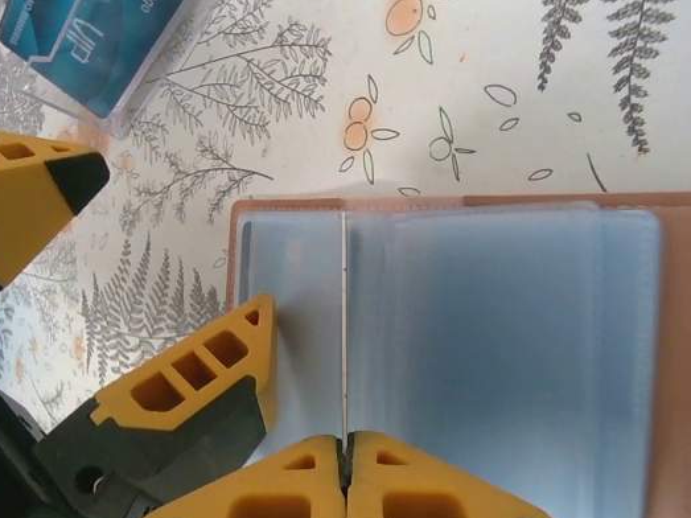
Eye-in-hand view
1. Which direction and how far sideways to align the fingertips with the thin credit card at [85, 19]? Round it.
Left: 11 cm.
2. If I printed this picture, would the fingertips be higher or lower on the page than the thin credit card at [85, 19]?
Lower.
